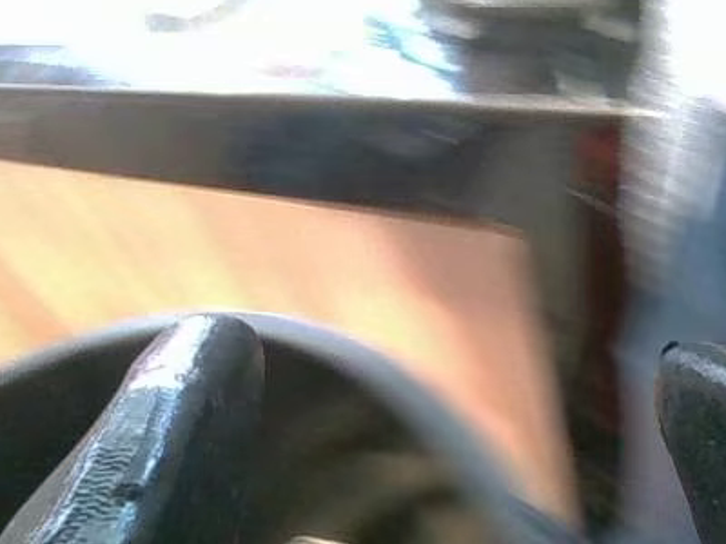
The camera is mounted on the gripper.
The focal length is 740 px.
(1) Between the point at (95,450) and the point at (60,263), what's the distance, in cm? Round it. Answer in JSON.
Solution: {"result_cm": 90}
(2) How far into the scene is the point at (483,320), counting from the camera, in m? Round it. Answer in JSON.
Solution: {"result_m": 0.55}
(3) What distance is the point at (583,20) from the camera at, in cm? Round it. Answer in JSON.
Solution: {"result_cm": 40}
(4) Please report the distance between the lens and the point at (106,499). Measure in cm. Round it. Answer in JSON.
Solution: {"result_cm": 6}
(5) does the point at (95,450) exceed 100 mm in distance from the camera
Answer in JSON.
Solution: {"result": false}
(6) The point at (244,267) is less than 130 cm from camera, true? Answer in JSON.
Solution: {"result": true}
